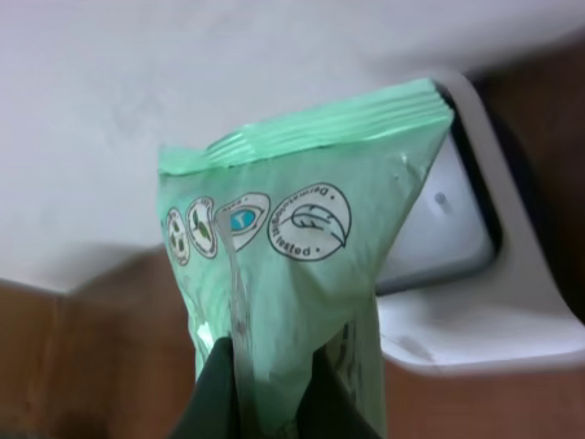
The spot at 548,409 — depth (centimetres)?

roughly 19.2 cm

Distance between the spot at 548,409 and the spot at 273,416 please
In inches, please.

roughly 6.8 in

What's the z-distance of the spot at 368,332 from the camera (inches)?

roughly 4.2 in

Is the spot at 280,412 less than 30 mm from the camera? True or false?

false

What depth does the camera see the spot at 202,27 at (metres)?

roughly 0.239 m

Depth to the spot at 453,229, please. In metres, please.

roughly 0.172 m

